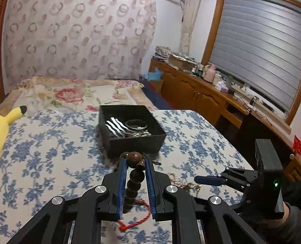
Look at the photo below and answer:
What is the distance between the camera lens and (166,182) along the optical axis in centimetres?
8.6

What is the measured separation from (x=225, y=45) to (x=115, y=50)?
1627 millimetres

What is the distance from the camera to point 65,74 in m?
1.73

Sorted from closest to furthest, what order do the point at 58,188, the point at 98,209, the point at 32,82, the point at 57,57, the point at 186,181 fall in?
the point at 98,209 < the point at 58,188 < the point at 186,181 < the point at 32,82 < the point at 57,57

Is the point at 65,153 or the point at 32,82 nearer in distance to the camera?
the point at 65,153

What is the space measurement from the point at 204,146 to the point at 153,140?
0.20 metres

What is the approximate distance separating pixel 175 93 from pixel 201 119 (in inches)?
55.26

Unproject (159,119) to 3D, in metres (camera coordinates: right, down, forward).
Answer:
(0.029, -0.008, 0.471)

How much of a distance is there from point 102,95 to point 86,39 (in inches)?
44.95

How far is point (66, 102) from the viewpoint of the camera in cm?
90.7

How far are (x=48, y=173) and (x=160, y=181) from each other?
235 mm

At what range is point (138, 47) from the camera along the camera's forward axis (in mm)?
2041

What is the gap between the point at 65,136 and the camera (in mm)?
294

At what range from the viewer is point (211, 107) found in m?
1.47

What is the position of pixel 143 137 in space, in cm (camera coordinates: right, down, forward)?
(-1.4, 3.1, 28.5)

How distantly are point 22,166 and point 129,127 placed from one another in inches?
10.67

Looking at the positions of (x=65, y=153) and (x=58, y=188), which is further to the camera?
(x=65, y=153)

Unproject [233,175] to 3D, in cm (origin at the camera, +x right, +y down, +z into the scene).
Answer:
(16.2, 10.1, 23.0)

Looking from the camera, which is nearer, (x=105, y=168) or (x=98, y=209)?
(x=98, y=209)

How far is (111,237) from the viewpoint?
0.506 feet

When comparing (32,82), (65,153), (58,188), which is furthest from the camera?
(32,82)

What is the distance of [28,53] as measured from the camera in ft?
4.07

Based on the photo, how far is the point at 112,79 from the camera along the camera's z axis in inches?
85.56
